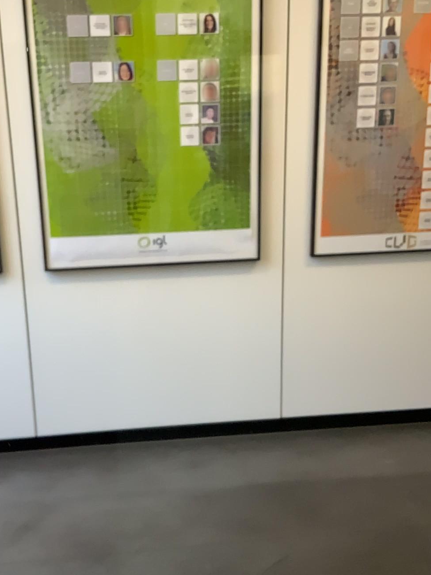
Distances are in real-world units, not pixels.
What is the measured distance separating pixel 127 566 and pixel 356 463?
1.14m

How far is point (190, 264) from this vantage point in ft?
9.88

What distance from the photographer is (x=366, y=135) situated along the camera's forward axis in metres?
3.01

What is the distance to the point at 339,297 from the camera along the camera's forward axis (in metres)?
3.21

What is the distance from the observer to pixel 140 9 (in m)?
2.74

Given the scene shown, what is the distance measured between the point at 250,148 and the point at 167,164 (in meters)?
0.35

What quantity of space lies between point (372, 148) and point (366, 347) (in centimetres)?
90

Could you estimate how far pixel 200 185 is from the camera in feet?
9.68

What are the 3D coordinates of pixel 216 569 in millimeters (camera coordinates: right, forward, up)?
(4, 2422, -948)

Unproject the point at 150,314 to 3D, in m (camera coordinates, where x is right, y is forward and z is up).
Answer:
(-0.28, 3.05, -0.11)

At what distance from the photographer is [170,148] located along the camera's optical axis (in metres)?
2.89

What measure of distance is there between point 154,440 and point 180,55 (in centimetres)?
164

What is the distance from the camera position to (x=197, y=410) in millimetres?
3236

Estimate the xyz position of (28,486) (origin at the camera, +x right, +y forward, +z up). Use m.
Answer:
(-0.23, 0.87, -0.24)

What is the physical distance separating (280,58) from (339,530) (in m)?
1.82

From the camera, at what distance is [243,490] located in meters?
2.90

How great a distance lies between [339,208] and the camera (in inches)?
121

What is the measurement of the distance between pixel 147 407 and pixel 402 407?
1218mm
